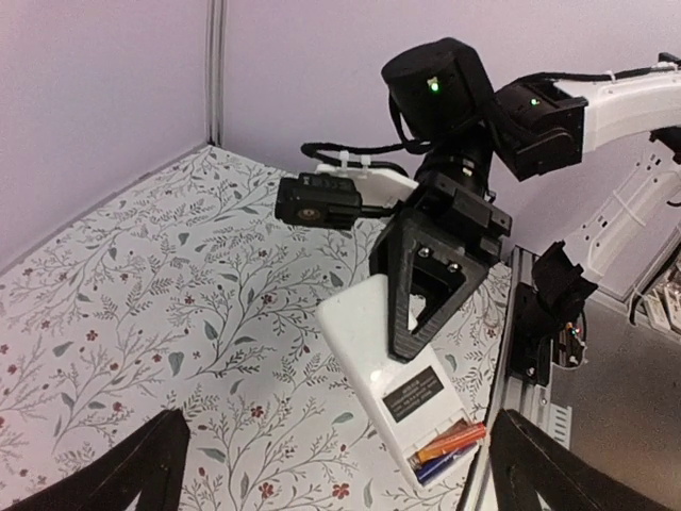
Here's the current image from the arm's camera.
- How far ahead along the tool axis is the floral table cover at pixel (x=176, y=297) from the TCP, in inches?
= 12.8
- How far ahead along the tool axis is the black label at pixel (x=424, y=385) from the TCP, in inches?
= 3.3
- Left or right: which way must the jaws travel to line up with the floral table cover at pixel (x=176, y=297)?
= left
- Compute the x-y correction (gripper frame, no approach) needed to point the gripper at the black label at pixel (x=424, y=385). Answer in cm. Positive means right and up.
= +4.9, -6.6
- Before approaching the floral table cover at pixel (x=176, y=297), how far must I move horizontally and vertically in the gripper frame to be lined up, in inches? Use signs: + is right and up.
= -8.6, -6.4
